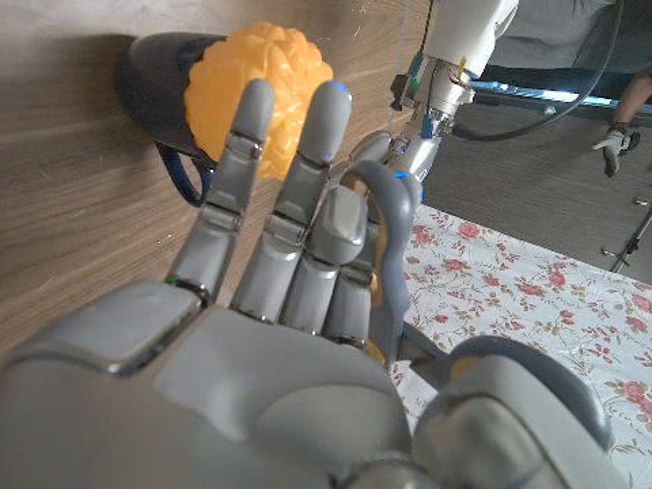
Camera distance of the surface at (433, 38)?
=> About 0.358 metres.
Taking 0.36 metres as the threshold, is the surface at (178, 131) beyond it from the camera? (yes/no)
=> no
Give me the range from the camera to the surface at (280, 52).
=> It's about 0.166 metres away.
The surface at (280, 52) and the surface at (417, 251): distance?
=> approx 1.120 metres
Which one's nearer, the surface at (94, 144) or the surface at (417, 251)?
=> The closer one is the surface at (94, 144).
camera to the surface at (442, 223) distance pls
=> About 1.329 metres from the camera.
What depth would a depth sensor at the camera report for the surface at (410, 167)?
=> Estimated at 0.396 metres.
